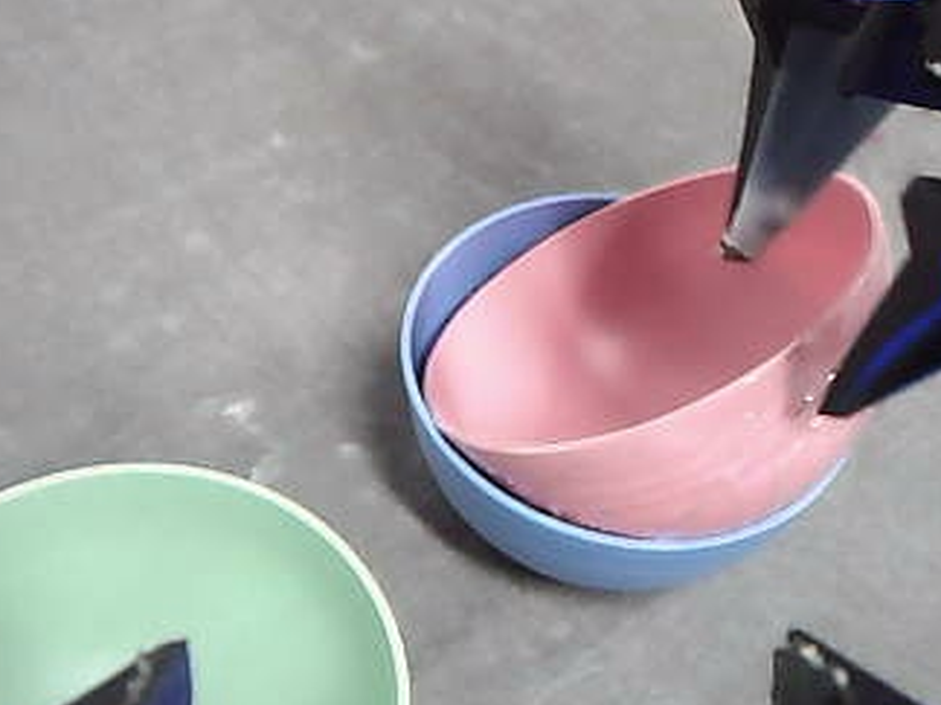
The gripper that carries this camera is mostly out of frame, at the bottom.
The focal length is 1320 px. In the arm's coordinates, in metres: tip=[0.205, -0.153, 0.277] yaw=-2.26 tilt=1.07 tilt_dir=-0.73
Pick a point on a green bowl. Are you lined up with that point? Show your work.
Green bowl: at (47, 584)
Spot straight below the gripper: below the image
Gap right in the image ≈ -0.114 m
Gap up in the image ≈ 0.152 m
Image right, in the arm's axes = (cos(yaw), sin(yaw)) = (cos(-2.26), sin(-2.26)) = (-0.636, -0.772)
Image up, in the arm's axes = (-sin(yaw), cos(yaw)) = (0.772, -0.636)
Move = gap right * image right + gap up * image up = -0.114 * (-0.636, -0.772) + 0.152 * (0.772, -0.636) = (0.190, -0.009) m
Target = tip + move = (0.205, -0.153) + (0.190, -0.009) = (0.395, -0.162) m
Length of the move = sqrt(0.190^2 + (-0.009)^2) = 0.190 m
Lined up (within 0.02 m)? 0.190 >= 0.02, so no
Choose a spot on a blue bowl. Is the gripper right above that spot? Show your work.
Blue bowl: at (591, 558)
Spot straight below the gripper: below the image
Gap right in the image ≈ 0.047 m
Gap up in the image ≈ 0.159 m
Image right, in the arm's axes = (cos(yaw), sin(yaw)) = (cos(-2.26), sin(-2.26)) = (-0.636, -0.772)
Image up, in the arm's axes = (-sin(yaw), cos(yaw)) = (0.772, -0.636)
Move = gap right * image right + gap up * image up = 0.047 * (-0.636, -0.772) + 0.159 * (0.772, -0.636) = (0.093, -0.137) m
Target = tip + move = (0.205, -0.153) + (0.093, -0.137) = (0.298, -0.290) m
Length of the move = sqrt(0.093^2 + (-0.137)^2) = 0.166 m
Lined up (within 0.02 m)? 0.166 >= 0.02, so no
